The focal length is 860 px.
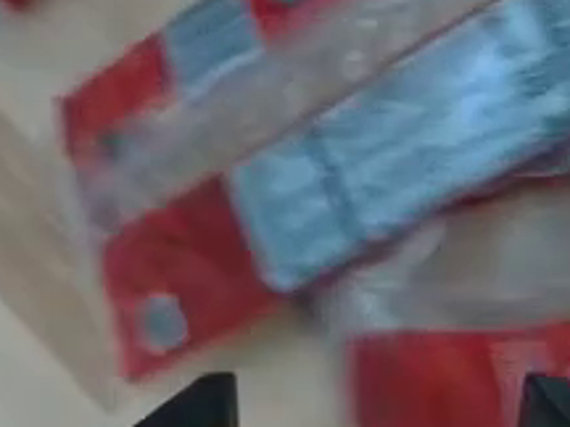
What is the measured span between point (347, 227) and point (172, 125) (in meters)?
0.064

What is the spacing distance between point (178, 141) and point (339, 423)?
8.9 centimetres

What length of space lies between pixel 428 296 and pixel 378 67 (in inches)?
2.31

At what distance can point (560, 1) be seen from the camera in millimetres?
191

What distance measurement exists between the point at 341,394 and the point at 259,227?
2.06 inches

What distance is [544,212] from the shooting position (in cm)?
20.8

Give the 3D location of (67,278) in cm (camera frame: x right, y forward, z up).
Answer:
(-6.9, 27.4, -2.1)

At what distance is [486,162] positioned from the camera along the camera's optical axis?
190 mm

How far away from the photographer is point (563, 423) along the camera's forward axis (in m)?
0.086

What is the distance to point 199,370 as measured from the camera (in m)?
0.249

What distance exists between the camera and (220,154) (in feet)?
0.745

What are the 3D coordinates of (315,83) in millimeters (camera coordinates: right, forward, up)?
(8, 216, 32)

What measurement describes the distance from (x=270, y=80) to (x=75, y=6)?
10.1 centimetres

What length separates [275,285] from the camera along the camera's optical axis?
0.213 meters

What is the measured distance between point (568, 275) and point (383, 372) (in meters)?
0.051

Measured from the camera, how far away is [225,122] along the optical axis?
0.750 ft

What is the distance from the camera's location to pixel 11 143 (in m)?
0.293

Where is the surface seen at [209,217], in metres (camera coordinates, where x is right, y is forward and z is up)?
(-0.020, 0.227, -0.001)
